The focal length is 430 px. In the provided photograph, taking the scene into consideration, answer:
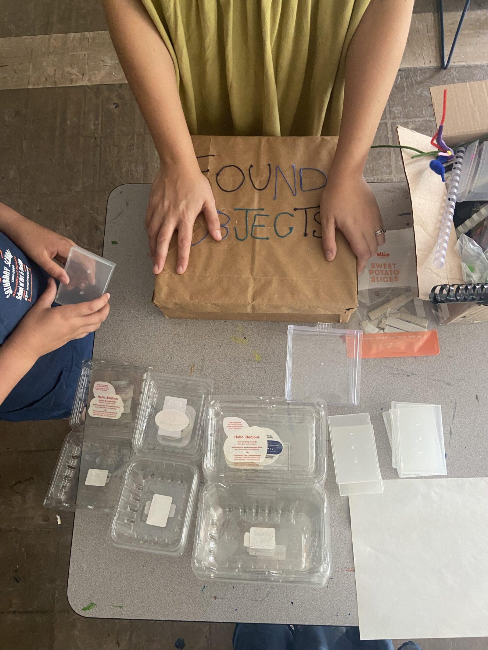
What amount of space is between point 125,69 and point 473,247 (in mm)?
749

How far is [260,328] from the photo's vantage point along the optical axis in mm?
966

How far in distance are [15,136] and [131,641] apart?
6.96 ft

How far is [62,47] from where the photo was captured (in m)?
2.06

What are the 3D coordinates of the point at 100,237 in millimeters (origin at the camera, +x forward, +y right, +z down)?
(1837, -606, -371)

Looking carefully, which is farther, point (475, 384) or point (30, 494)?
point (30, 494)

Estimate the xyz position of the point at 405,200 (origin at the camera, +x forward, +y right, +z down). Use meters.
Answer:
(1.04, 0.39, -0.30)

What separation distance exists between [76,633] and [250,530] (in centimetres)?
109

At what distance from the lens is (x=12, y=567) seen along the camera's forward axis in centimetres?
156

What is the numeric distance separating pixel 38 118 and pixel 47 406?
1534mm

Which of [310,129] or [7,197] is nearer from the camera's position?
[310,129]

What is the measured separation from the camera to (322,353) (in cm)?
95

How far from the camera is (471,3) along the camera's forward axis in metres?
1.95

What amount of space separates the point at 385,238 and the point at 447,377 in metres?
0.33

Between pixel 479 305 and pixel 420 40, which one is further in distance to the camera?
pixel 420 40

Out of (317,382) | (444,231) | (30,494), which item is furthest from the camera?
(30,494)

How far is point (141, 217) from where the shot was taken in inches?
41.8

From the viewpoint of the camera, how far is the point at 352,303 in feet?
2.65

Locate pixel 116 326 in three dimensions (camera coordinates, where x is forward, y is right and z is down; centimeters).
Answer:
(99, -29, 0)

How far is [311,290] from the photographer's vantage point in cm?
81

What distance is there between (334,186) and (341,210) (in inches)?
2.1

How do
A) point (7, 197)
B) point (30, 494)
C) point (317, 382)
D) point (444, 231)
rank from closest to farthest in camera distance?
1. point (444, 231)
2. point (317, 382)
3. point (30, 494)
4. point (7, 197)

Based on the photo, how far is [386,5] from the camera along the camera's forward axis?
75cm
